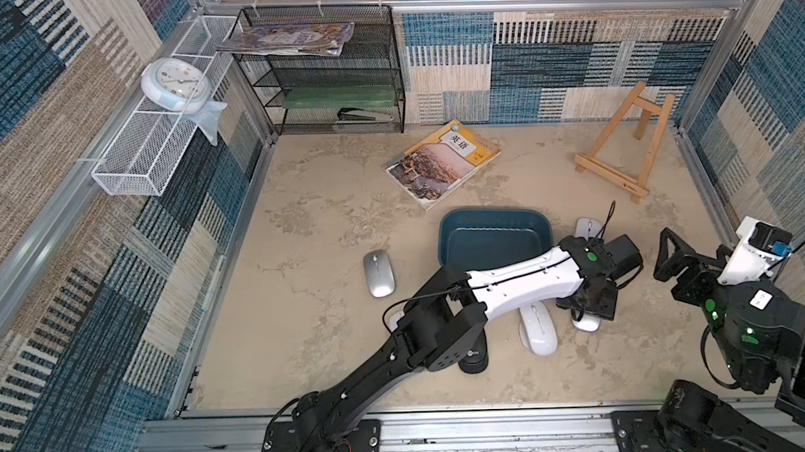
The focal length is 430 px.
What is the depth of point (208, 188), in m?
0.975
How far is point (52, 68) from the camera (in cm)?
60.8
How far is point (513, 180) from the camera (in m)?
1.114
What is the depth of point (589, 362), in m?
0.835
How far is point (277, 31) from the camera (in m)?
0.936
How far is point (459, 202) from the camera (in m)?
1.075
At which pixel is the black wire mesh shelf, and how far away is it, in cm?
(358, 89), 113.8 cm
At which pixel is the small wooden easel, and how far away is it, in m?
(601, 170), 1.065 m
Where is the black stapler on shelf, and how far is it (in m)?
(345, 113), 1.115 m
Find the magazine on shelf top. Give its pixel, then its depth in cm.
(324, 38), 88.7 cm
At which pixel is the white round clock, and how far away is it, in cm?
(181, 86), 76.6 cm
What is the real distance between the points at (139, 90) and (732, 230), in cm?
128.5
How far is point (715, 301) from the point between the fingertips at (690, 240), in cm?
12.4
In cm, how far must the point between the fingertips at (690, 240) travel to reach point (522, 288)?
26.8
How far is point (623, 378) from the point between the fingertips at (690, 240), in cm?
33.5
